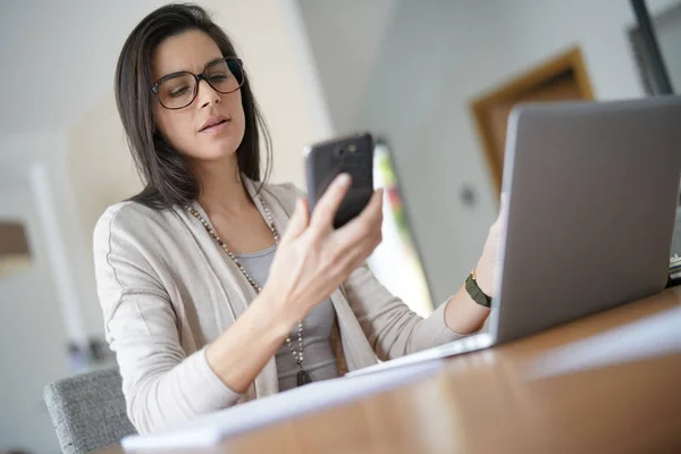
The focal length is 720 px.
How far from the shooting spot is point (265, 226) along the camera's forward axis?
4.79 feet

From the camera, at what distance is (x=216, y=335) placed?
1.22 m

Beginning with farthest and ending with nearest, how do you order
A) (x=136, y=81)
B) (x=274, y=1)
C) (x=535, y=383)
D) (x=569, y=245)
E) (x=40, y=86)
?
(x=40, y=86) > (x=274, y=1) > (x=136, y=81) > (x=569, y=245) > (x=535, y=383)

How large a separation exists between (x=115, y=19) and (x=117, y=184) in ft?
4.58

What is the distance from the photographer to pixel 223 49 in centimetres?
154

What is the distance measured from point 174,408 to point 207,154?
0.56 meters

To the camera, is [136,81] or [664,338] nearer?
[664,338]

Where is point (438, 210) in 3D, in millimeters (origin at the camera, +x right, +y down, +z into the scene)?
(765, -128, 5609)

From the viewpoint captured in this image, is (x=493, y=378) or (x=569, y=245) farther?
(x=569, y=245)

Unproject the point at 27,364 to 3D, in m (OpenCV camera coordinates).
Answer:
(-2.93, 1.29, 6.75)

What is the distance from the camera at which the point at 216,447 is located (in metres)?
0.58

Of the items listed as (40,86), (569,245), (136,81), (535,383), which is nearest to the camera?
(535,383)

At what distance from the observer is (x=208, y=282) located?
48.5 inches

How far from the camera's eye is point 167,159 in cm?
135

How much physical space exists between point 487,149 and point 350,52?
1307 mm

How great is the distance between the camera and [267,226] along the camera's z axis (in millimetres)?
1464

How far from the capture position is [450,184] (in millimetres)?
5465

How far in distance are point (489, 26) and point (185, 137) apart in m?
4.07

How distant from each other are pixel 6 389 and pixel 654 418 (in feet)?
23.5

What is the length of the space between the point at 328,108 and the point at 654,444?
3.80 metres

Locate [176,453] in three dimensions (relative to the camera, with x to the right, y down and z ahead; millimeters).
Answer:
(-137, 189, 601)

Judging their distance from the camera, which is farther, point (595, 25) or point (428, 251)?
point (428, 251)

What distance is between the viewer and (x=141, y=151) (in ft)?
4.33
